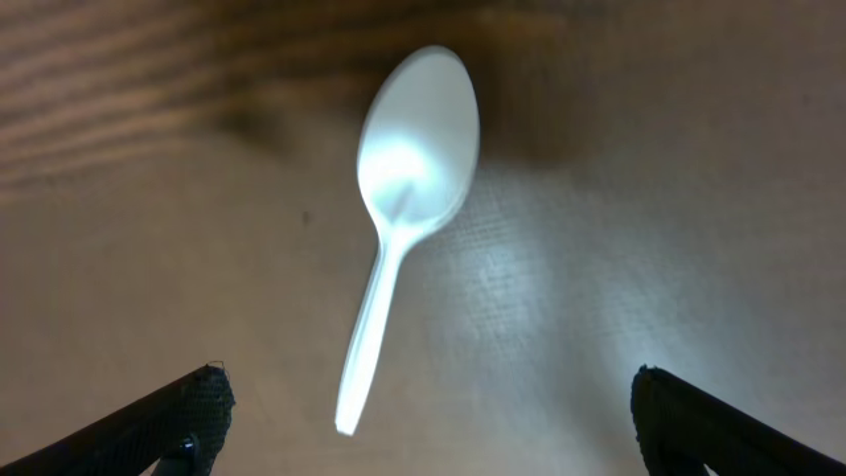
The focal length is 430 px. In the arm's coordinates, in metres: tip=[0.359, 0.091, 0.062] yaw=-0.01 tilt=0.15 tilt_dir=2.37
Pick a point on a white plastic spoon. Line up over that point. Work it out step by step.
White plastic spoon: at (418, 150)
Going straight down, the gripper lands at: (445, 261)
Offset right in the picture ≈ -0.010 m
Offset up in the picture ≈ 0.042 m
Picture right, in the arm's axes = (cos(yaw), sin(yaw)) = (cos(-0.01), sin(-0.01)) = (1.000, -0.010)
Picture up, in the arm's axes = (-sin(yaw), cos(yaw)) = (0.010, 1.000)
Move = offset right × picture right + offset up × picture up = -0.010 × (1.000, -0.010) + 0.042 × (0.010, 1.000) = (-0.010, 0.042) m
New position = tip + move = (0.359, 0.091) + (-0.010, 0.042) = (0.349, 0.133) m
Length of the move = √((-0.010)² + 0.042²) = 0.043 m
Lined up to begin with (within 0.02 m)? 0.043 ≥ 0.02, so no
